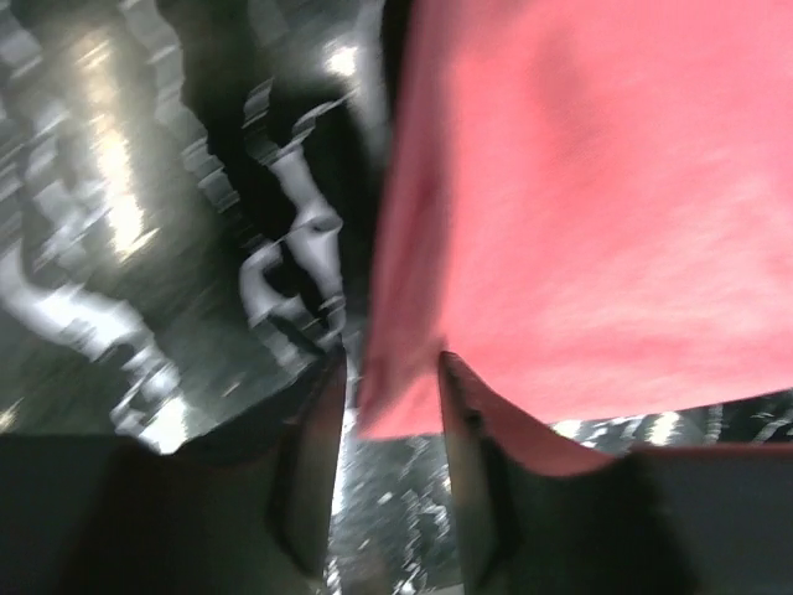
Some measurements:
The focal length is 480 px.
> Give me the range from the camera to the cloth seen at [587, 211].
roughly 0.141 m
> The cloth seen at [587, 211] left of the gripper?
no
